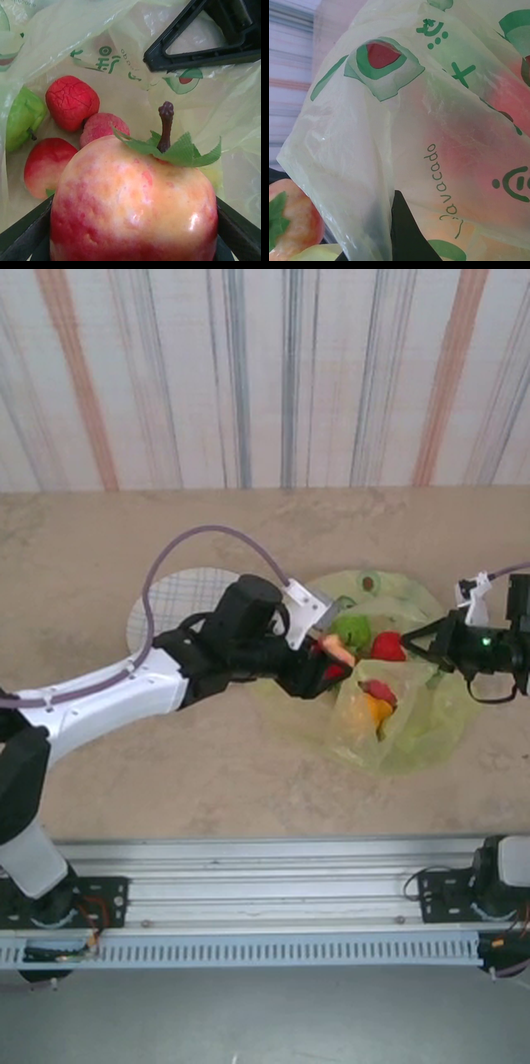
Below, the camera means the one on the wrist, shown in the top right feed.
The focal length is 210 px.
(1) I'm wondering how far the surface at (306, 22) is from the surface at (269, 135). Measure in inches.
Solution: about 17.7in
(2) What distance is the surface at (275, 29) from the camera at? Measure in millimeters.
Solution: about 742mm
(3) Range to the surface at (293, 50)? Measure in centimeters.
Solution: about 78.0cm
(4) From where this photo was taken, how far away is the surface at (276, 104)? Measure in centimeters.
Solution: about 75.4cm
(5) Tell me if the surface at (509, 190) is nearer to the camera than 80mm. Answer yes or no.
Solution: no
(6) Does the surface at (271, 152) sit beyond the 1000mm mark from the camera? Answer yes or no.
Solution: no
